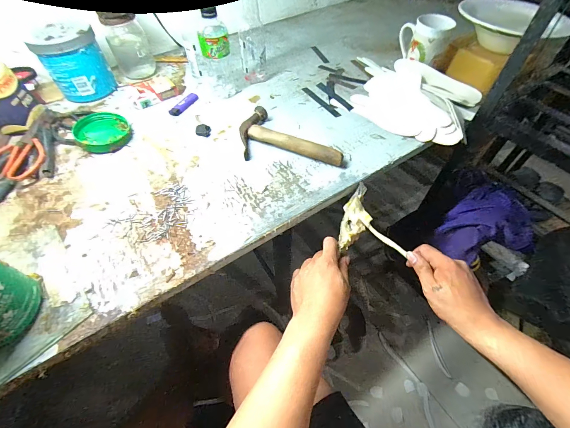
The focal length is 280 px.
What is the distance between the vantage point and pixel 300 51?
75.4 centimetres

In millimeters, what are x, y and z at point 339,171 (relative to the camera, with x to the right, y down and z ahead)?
(98, -77, 507)

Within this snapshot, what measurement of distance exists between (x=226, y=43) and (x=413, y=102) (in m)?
0.399

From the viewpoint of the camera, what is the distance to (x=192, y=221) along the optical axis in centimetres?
44.5

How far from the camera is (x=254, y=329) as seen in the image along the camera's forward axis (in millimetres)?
477

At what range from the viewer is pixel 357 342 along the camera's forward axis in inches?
35.70

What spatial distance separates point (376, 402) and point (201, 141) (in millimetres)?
858

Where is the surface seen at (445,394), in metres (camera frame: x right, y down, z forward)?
(0.486, 0.545, 0.854)

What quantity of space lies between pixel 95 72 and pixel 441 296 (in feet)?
2.472

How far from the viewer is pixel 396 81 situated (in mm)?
646

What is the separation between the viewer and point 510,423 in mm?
705

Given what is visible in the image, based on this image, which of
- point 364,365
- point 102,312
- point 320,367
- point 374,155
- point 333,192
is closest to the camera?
point 320,367

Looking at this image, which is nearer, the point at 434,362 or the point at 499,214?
the point at 499,214

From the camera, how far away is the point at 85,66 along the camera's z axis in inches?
22.29

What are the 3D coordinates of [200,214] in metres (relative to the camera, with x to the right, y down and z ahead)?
(-0.136, 0.000, 0.454)

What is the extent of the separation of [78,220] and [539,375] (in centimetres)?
64.1

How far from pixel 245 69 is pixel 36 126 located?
42.9 cm

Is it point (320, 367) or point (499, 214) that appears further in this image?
point (499, 214)

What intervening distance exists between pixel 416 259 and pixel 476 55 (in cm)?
51.2

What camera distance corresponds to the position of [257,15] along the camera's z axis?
2.758 feet

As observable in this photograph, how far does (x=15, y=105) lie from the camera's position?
52.2cm

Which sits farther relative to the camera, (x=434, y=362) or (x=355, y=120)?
(x=434, y=362)

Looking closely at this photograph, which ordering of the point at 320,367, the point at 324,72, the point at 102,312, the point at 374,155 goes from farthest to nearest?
the point at 324,72, the point at 374,155, the point at 102,312, the point at 320,367
